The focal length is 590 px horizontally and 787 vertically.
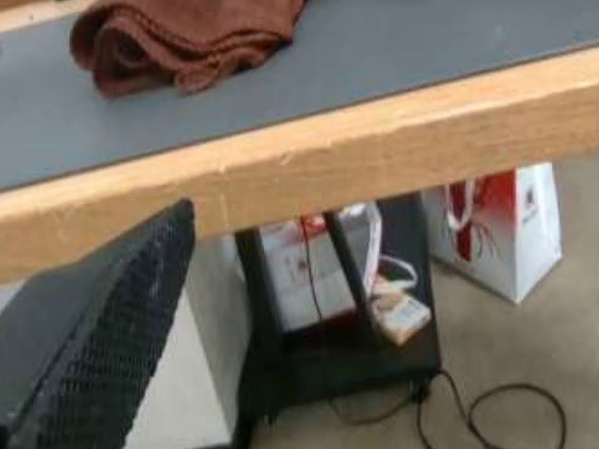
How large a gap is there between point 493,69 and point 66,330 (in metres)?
0.25

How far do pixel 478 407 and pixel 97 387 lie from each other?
122.4cm

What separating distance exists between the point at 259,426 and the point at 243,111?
1.12 m

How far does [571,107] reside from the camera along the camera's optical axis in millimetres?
256

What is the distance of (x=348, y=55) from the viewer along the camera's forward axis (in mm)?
349

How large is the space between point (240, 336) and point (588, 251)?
34.84 inches

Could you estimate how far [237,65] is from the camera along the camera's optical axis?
1.203 ft

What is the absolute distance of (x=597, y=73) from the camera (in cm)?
25.6

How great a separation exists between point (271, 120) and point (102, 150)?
0.316ft

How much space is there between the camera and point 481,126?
0.867 ft

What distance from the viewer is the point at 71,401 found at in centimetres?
8.5

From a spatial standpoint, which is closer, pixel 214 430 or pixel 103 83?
pixel 103 83

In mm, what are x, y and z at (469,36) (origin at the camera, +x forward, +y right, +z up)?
(323, 97, 81)

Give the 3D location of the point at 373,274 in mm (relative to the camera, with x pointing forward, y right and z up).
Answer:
(1415, 181, -89)

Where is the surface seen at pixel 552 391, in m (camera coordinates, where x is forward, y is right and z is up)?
(1.176, 0.527, -0.263)

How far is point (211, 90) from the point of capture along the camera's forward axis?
0.36m

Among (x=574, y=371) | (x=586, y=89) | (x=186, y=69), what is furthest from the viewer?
(x=574, y=371)

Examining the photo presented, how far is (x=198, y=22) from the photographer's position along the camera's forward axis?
0.38m

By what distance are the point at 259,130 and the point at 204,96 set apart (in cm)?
6.4

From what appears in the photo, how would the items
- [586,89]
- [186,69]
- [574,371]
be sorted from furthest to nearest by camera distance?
[574,371]
[186,69]
[586,89]

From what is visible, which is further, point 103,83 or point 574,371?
point 574,371

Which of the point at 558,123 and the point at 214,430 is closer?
the point at 558,123

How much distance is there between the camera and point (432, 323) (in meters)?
1.31
